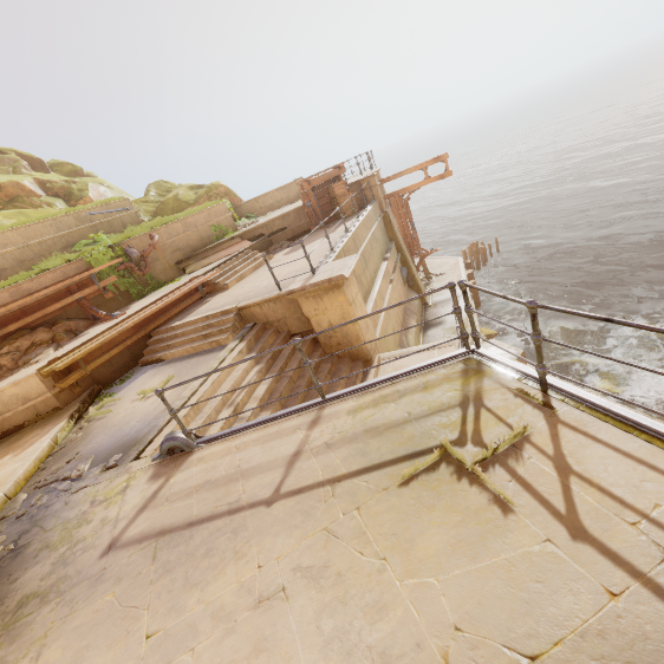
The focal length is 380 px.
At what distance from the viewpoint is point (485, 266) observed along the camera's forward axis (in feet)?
85.0

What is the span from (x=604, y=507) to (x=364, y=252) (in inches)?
468

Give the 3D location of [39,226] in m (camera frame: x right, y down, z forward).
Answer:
(-9.72, -3.50, 12.81)

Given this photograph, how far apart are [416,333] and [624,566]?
14328 mm

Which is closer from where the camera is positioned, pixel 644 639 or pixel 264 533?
pixel 644 639

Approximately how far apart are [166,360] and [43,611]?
6.77 m

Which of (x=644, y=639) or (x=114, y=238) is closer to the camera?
(x=644, y=639)

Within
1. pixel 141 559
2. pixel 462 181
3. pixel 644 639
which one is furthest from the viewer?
pixel 462 181

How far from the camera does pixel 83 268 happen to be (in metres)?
12.4

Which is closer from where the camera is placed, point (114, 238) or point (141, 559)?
point (141, 559)

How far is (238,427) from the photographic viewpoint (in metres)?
5.38

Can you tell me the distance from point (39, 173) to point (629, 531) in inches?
1204

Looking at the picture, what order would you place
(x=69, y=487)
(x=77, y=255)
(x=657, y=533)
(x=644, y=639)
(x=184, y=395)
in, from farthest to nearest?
(x=77, y=255), (x=184, y=395), (x=69, y=487), (x=657, y=533), (x=644, y=639)

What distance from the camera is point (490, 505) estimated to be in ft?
9.64

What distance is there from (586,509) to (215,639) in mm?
2911

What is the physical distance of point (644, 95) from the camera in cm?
7651

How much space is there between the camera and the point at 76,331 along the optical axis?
11481 mm

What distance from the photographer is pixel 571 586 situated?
7.42 ft

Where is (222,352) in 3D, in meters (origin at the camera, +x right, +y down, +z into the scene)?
(-2.54, 0.49, 8.83)

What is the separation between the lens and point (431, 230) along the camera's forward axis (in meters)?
44.1

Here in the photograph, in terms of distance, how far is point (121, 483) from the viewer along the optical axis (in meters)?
5.32

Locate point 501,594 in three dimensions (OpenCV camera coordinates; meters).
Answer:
(1.09, 1.69, 2.36)

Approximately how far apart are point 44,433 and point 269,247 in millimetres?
10855
